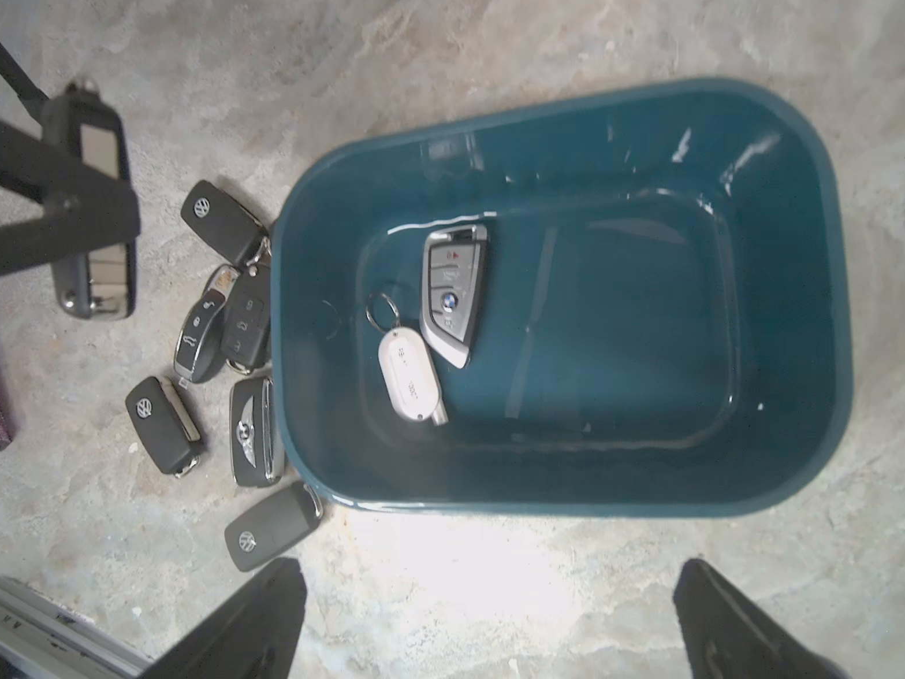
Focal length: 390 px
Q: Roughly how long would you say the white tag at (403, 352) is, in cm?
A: 5.6 cm
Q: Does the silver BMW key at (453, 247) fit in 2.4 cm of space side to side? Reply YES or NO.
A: NO
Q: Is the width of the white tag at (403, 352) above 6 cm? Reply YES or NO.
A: NO
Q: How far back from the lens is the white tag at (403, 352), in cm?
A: 23.7 cm
